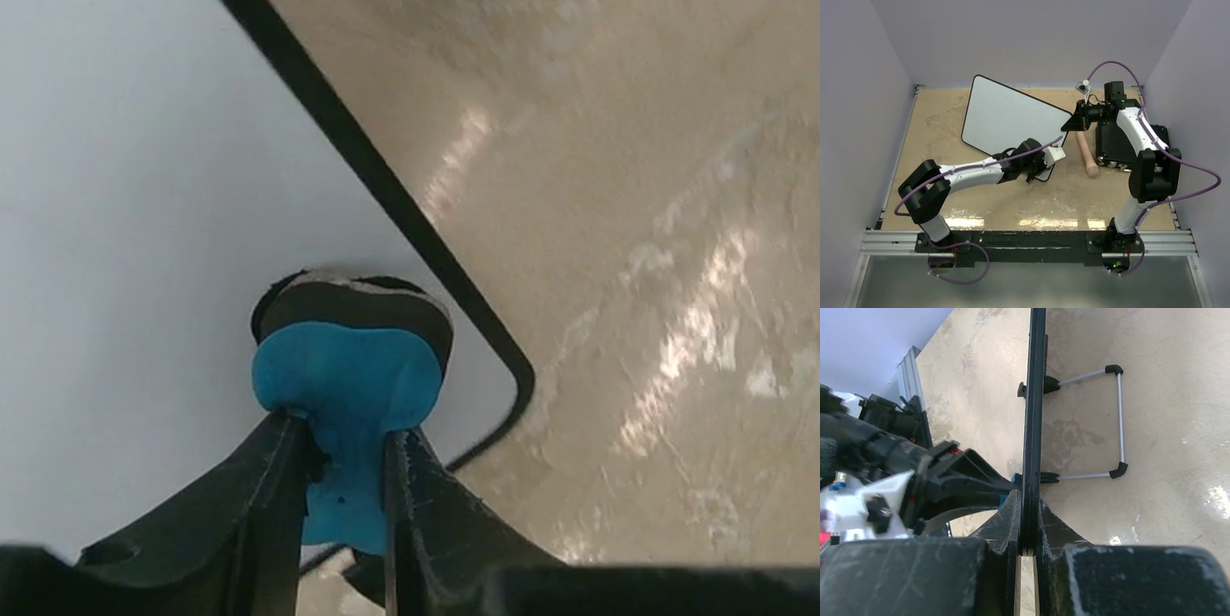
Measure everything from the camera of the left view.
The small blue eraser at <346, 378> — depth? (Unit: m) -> Its depth is about 0.128m.
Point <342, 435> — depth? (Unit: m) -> Its depth is about 0.134m.
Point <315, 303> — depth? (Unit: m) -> Its depth is about 0.130m.
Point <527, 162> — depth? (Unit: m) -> Its depth is about 0.227m.
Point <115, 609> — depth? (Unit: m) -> Its depth is about 0.042m.
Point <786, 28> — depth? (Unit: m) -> Its depth is about 0.217m.
